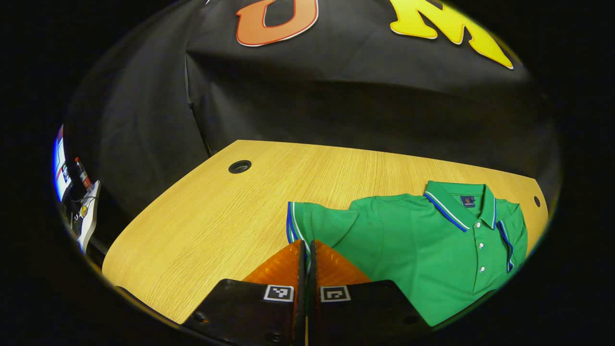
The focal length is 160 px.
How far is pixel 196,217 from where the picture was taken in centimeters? ~20.0 cm
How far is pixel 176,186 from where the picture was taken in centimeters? ~28.4 cm
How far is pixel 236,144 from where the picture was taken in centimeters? ~46.8 cm
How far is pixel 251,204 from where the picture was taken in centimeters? ~22.2 cm
